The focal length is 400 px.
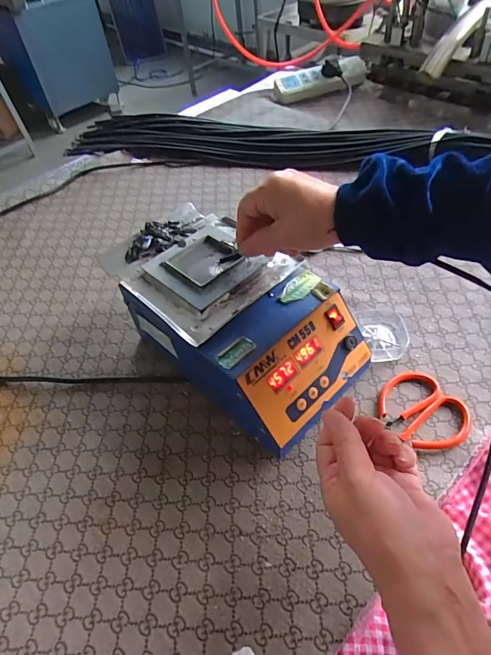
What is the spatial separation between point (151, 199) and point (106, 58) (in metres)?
1.844

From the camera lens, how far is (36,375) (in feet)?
1.463

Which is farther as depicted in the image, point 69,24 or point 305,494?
point 69,24

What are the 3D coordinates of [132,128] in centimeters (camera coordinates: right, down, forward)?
(-19.8, -35.0, 70.8)

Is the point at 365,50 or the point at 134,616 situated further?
the point at 365,50

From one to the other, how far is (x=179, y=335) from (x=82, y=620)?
23.0cm

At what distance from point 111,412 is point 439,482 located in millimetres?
319

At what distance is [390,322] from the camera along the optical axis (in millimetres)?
466

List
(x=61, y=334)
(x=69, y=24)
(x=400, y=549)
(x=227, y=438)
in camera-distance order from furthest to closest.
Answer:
(x=69, y=24), (x=61, y=334), (x=227, y=438), (x=400, y=549)

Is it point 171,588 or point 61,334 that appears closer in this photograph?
point 171,588

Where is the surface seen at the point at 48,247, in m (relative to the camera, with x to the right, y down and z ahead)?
(-0.282, -0.114, 0.575)

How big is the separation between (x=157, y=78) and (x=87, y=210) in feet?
6.005

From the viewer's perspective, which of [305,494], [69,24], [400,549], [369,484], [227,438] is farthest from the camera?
[69,24]

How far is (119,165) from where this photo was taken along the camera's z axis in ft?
2.224

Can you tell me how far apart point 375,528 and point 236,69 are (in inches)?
87.31

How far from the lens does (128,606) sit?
311 millimetres

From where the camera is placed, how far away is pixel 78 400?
16.75 inches

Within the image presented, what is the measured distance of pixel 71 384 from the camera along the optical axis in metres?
0.432

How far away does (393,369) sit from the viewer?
43.0cm

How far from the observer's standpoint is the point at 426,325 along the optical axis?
1.516 ft

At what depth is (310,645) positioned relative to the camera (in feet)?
0.950

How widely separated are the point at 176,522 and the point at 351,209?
29.6cm

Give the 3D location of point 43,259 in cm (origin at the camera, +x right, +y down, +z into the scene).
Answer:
(-28.2, -9.4, 56.2)
